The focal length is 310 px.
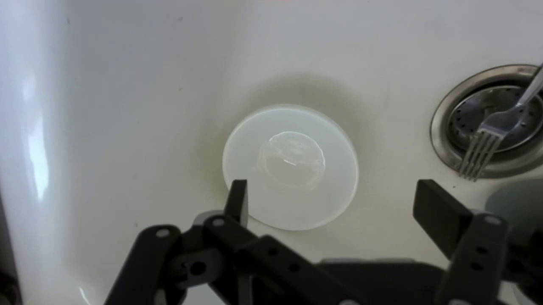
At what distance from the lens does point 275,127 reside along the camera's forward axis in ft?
1.030

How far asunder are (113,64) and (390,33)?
28.2 cm

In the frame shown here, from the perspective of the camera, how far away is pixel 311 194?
1.094ft

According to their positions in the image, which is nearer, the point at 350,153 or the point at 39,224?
the point at 350,153

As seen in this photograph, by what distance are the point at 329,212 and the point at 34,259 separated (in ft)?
1.362

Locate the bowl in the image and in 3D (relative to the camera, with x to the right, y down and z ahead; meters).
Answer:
[292,169], at (0.022, 0.016, 0.331)

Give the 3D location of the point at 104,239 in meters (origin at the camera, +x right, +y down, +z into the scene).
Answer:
(-0.233, 0.118, 0.434)

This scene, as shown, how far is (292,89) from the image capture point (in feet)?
1.001

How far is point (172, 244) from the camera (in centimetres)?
10.1

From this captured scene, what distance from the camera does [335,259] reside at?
387 millimetres

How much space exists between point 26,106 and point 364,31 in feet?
1.252

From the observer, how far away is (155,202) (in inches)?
16.13

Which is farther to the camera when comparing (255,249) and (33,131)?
(33,131)

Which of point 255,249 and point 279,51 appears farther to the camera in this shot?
point 279,51

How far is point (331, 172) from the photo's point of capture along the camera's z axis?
1.045ft

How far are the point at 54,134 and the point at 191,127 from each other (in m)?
0.174

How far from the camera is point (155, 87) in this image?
34.1cm

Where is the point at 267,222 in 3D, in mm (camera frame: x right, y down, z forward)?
(-6, 78, 360)
